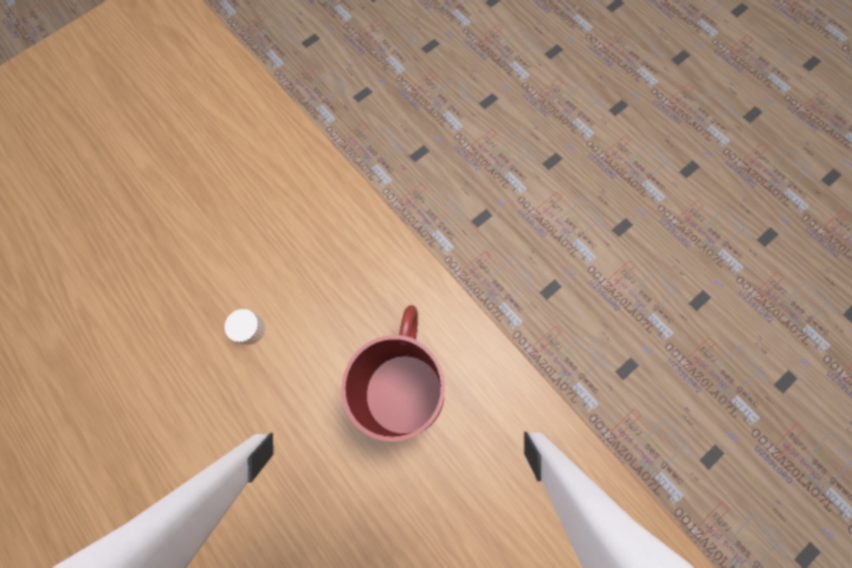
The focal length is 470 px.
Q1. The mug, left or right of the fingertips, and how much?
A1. I'd say 2.3 cm left.

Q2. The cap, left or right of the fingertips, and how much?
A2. I'd say 17.4 cm left.

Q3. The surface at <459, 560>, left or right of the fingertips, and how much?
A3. I'd say 4.0 cm right.

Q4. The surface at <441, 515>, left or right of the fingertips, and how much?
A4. I'd say 2.4 cm right.

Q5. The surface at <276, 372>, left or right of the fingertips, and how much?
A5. I'd say 14.6 cm left.

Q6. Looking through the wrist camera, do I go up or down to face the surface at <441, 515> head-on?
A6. Down, in the camera frame.

